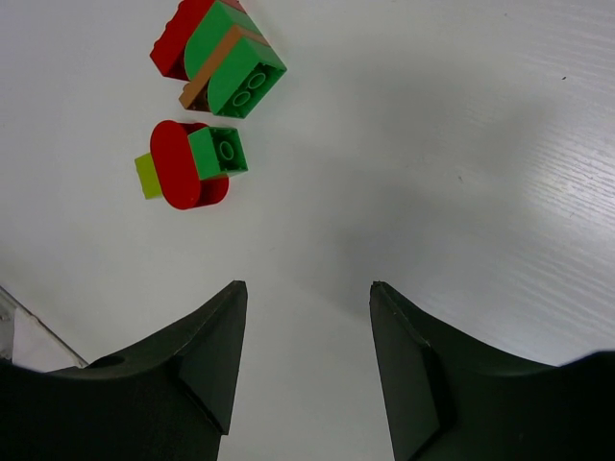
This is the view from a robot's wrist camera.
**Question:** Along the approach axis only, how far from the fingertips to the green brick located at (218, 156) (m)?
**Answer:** about 0.127 m

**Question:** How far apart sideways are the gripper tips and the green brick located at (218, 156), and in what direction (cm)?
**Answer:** left: 6.1 cm

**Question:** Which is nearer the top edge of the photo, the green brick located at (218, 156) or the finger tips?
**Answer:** the green brick located at (218, 156)

